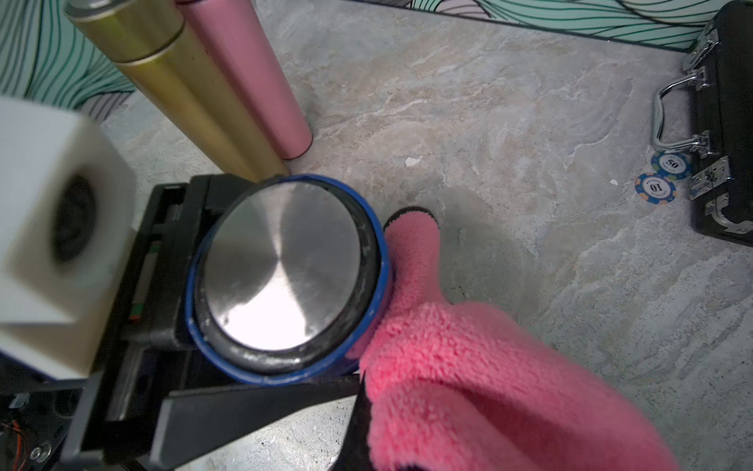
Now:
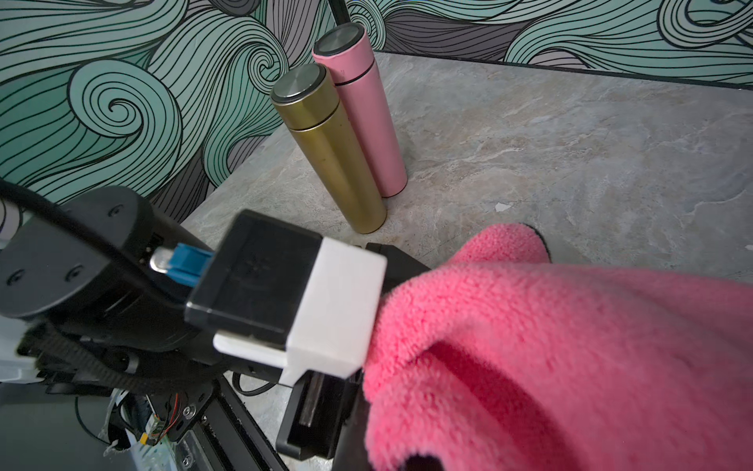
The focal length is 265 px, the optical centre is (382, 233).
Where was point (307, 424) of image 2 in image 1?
moved
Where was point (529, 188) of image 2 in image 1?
[437, 140]
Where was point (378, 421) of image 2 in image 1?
moved
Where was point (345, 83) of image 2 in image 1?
[193, 3]
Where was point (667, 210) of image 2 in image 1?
[553, 154]
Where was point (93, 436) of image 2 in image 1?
out of view
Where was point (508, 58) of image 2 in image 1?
[416, 3]
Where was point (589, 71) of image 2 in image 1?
[490, 20]
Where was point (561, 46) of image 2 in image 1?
out of view
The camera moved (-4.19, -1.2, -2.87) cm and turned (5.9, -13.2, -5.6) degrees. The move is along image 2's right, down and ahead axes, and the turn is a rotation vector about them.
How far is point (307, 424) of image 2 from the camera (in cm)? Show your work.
Same point in image 1: it moved, so can't triangulate
Depth ~ 12.1 cm
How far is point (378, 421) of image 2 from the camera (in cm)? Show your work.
Same point in image 1: it moved, so can't triangulate
Depth ~ 5.7 cm
